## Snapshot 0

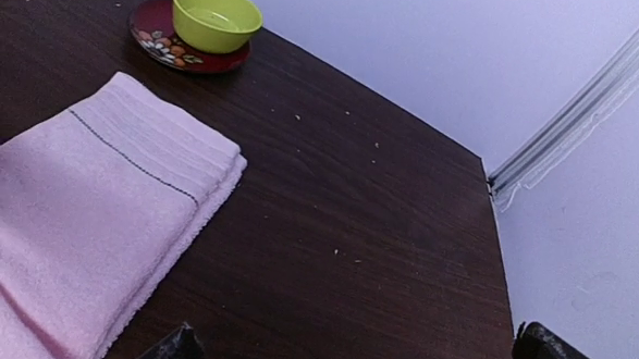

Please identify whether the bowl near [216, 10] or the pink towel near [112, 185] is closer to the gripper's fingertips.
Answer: the pink towel
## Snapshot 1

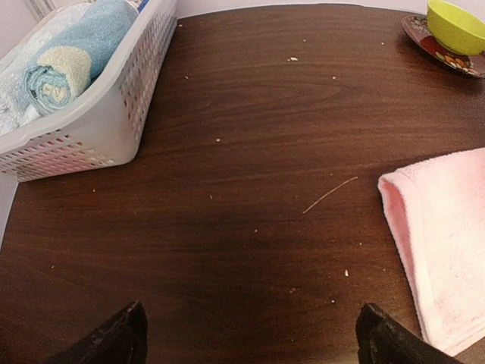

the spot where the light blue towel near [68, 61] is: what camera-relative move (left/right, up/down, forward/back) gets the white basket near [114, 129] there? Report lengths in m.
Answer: left: 0.013 meters, up: 0.036 meters and back: 0.051 meters
